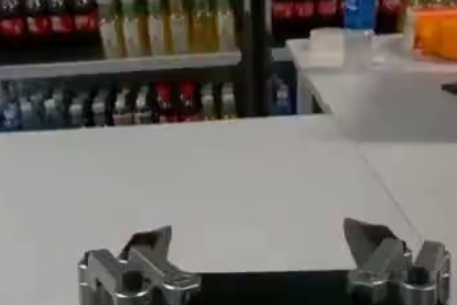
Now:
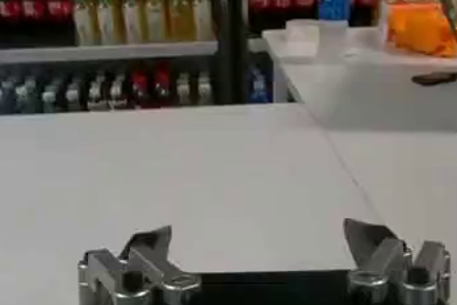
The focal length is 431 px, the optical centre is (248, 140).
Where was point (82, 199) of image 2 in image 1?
[114, 214]
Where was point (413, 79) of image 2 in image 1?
[442, 87]
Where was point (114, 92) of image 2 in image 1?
[139, 104]
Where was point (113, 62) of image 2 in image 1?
[137, 74]
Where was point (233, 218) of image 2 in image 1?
[265, 234]
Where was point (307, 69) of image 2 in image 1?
[333, 78]
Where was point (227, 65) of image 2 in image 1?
[250, 75]
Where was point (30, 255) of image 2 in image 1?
[65, 272]
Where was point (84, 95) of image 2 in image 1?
[110, 107]
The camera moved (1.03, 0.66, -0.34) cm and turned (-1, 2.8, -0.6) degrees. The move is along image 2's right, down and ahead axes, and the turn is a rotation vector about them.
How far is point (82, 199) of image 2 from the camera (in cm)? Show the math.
Same point in image 1: (114, 214)
Lens distortion: small
Corrected for the turn = (114, 214) rotated by (1, -2.8, 0.6) degrees = (90, 206)
Shift in x = 90 − 82 = 8 px, too small to triangulate
Estimated depth ≈ 46.1 cm
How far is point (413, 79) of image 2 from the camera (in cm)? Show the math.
Same point in image 1: (442, 87)
Lens distortion: small
Corrected for the turn = (442, 87) rotated by (1, -2.8, 0.6) degrees = (418, 82)
Shift in x = 418 − 413 = 5 px, too small to triangulate
Estimated depth ≈ 81.9 cm
